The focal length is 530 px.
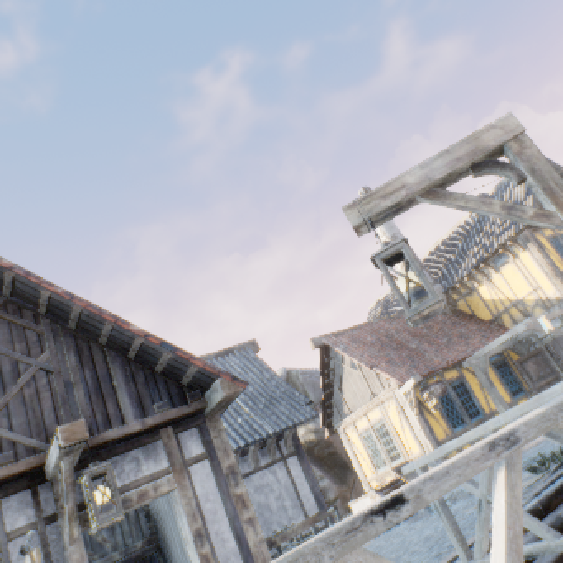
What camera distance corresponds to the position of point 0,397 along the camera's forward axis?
7.06 m

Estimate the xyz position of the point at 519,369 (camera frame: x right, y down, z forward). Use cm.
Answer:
(869, 307, 1930)

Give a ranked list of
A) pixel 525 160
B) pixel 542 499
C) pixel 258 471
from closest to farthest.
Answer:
pixel 525 160 < pixel 542 499 < pixel 258 471

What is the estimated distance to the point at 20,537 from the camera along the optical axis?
670 centimetres

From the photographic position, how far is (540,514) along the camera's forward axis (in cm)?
710

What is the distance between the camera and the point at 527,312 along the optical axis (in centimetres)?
1967

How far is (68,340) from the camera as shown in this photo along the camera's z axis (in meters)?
7.67

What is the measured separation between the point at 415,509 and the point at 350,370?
17.3m

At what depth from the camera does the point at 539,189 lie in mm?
3688

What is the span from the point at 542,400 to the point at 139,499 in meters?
5.27

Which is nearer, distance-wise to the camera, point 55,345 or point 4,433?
point 4,433

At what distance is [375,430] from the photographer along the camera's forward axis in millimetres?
18385

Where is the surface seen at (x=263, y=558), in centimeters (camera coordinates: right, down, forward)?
(-20, 358, 759)

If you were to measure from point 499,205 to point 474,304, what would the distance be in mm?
19034

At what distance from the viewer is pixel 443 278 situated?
2312 centimetres

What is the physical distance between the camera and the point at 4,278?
739 centimetres

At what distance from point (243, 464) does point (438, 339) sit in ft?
31.3

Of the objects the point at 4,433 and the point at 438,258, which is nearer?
the point at 4,433

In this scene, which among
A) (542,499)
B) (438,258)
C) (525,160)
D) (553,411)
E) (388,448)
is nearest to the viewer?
(553,411)

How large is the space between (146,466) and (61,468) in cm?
126

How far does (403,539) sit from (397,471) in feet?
21.7

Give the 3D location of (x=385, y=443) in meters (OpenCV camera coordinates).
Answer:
(3.49, 5.17, 18.09)
